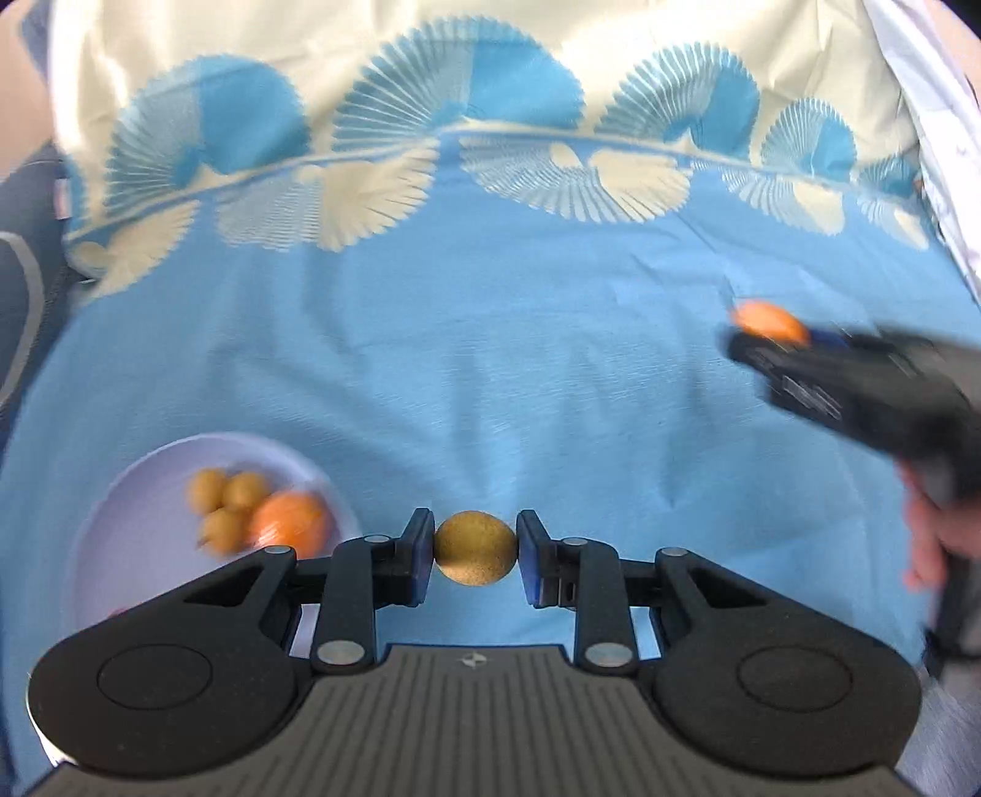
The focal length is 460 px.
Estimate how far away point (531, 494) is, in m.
0.243
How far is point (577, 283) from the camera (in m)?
0.334
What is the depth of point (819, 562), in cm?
20.7
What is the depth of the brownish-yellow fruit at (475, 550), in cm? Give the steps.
Actual span ≈ 2.3 cm
Opposite edges: (475, 511), (475, 585)
Span in the image = 585 − 511 = 74 px
Distance from the camera = focal length × actual span / span in the image = 460 × 2.3 / 74 = 14.3 cm
